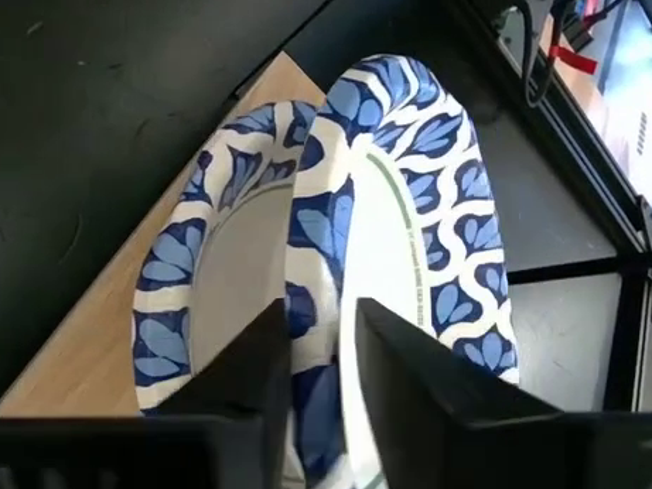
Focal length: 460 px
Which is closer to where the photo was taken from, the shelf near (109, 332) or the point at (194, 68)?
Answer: shelf near (109, 332)
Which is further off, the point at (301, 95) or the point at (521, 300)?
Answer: point at (521, 300)
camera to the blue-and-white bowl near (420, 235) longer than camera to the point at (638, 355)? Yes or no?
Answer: No.
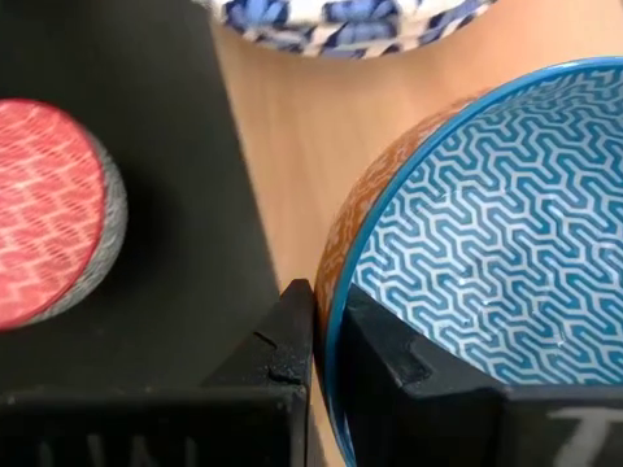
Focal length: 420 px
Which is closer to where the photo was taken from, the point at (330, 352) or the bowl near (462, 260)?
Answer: point at (330, 352)
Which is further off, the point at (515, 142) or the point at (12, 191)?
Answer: point at (12, 191)
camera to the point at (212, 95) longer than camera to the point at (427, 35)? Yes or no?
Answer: Yes.
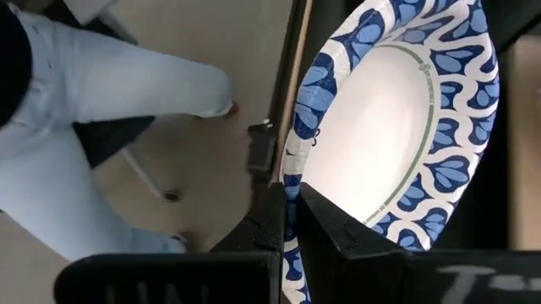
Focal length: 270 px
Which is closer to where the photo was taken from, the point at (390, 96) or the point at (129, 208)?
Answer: point at (390, 96)
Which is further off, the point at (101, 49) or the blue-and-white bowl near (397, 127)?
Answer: point at (101, 49)
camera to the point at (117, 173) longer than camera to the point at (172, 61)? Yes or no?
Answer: Yes.
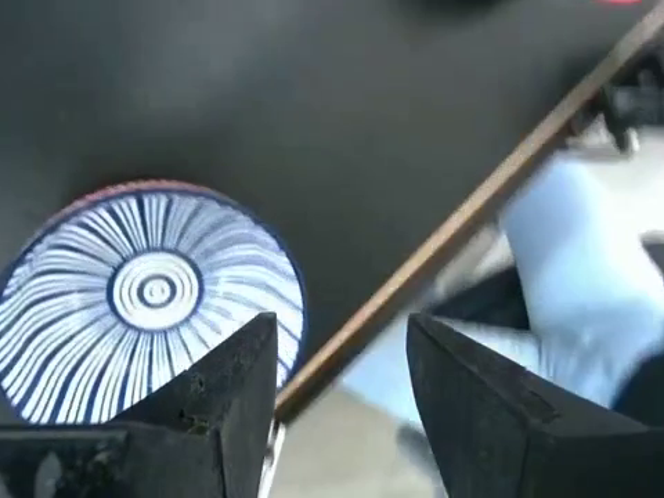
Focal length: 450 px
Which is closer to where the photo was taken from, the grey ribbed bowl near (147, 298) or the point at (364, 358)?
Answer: grey ribbed bowl near (147, 298)
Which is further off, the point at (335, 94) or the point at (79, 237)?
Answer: point at (335, 94)
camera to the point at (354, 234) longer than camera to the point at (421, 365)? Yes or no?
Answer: Yes.
